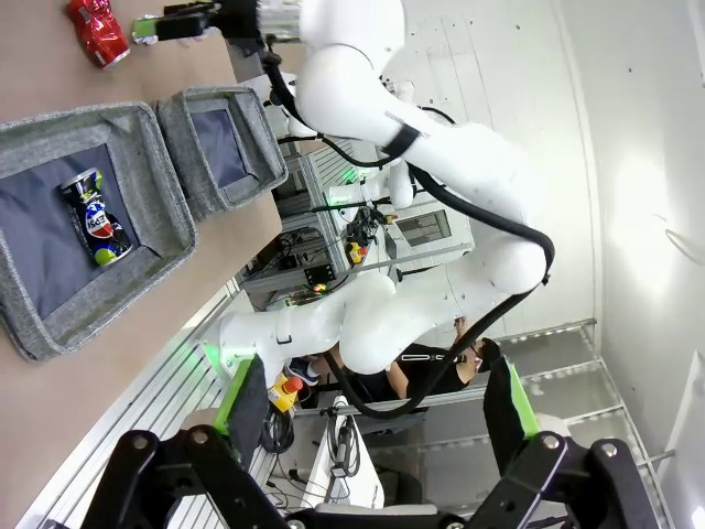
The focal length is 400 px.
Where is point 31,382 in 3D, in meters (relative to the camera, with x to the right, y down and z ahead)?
(-0.333, 0.116, 0.300)

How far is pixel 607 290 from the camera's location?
2.971 meters

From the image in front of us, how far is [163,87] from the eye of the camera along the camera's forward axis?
0.593 meters

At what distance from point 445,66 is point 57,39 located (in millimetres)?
3060

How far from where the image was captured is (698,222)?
59.64 inches

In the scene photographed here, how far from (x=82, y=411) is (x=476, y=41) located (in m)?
3.345

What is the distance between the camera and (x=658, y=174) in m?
1.849

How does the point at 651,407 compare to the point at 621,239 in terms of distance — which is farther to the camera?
the point at 621,239

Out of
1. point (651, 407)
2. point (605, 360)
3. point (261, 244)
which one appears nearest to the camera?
point (261, 244)

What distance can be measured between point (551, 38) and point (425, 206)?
5.877ft

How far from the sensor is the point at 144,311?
0.495 m

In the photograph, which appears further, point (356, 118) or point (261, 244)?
point (261, 244)

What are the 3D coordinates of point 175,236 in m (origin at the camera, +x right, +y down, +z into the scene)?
(-0.254, -0.047, 0.520)

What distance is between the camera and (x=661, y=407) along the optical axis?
6.799 feet

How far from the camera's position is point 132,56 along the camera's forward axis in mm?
514

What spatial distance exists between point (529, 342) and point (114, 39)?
3.975 meters

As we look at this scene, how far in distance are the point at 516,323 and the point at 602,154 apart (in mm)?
1779

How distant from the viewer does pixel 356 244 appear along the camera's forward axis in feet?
6.870

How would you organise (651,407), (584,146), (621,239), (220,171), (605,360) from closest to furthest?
(220,171) < (651,407) < (621,239) < (584,146) < (605,360)

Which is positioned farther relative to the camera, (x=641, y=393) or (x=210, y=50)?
(x=641, y=393)

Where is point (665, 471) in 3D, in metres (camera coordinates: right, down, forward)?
(2.108, 1.373, 1.879)

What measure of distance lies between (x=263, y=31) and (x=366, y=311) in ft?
1.697

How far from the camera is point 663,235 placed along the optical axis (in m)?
1.925
